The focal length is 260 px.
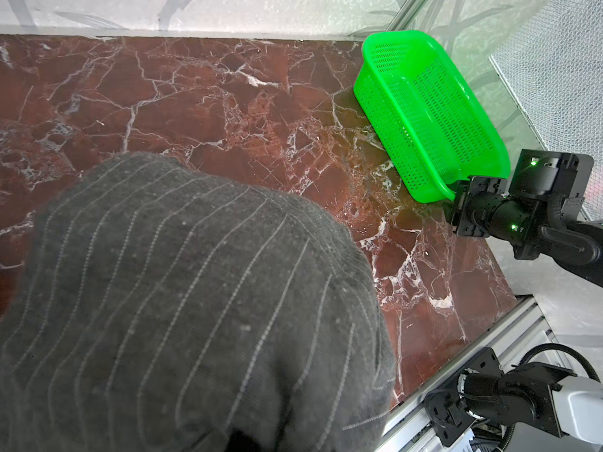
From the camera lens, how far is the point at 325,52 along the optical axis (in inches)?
25.08

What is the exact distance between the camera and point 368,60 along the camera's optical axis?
0.53 m

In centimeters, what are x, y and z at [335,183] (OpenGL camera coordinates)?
(6.5, 7.8, -52.9)

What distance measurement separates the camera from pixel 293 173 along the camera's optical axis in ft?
1.63

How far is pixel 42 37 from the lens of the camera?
38.1cm

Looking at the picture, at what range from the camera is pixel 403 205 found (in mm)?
586

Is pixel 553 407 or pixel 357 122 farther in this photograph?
pixel 357 122

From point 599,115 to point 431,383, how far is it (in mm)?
533

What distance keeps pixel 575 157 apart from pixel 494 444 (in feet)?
1.45

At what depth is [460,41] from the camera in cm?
65.6

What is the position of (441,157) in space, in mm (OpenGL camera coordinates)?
(342, 159, -677)

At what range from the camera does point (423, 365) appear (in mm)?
486

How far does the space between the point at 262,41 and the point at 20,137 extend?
455mm

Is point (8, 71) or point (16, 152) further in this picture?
point (8, 71)

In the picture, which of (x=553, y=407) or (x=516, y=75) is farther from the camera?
(x=516, y=75)

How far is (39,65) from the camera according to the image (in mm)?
368

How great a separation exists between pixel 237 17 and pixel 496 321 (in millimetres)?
809
